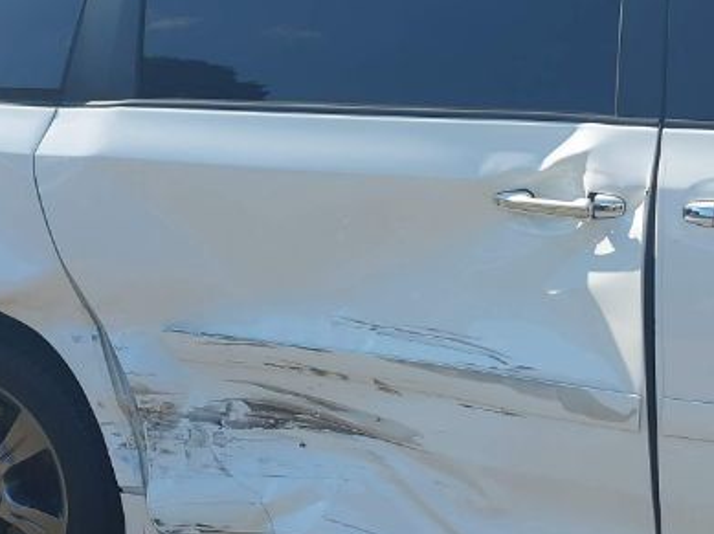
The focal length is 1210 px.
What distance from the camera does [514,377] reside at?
242 cm

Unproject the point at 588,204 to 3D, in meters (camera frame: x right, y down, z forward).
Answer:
(0.44, -0.12, 2.32)

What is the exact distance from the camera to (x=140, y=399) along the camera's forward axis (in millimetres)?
2832

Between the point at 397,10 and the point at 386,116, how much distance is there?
9.3 inches

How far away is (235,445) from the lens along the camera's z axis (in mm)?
2760

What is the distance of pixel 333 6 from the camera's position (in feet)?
8.69

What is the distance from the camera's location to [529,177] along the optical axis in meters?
2.38

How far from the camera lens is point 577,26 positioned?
2.42m

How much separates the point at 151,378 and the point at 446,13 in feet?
3.50

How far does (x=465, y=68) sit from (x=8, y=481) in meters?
1.54

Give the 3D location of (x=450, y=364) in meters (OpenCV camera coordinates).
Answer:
(0.19, 0.20, 2.48)

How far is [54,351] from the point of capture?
2962 millimetres

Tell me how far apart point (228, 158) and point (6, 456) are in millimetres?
980

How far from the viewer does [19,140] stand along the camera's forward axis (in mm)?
2880

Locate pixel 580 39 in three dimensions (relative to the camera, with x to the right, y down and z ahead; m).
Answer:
(0.45, -0.46, 2.42)

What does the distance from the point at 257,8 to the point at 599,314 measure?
105 centimetres

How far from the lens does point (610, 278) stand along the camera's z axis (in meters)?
2.31

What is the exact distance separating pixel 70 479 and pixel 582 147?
1466 millimetres
